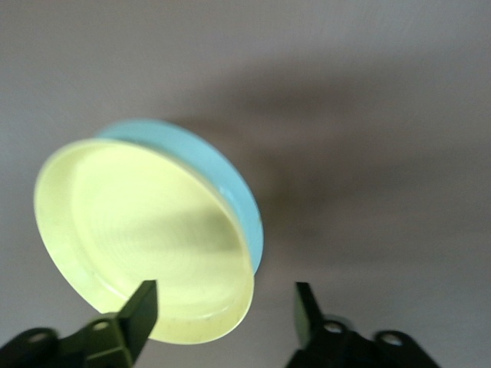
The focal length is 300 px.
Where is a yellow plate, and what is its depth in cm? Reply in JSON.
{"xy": [126, 218], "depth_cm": 24.1}
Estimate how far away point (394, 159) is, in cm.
18.8
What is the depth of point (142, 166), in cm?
21.6
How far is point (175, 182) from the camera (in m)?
0.213
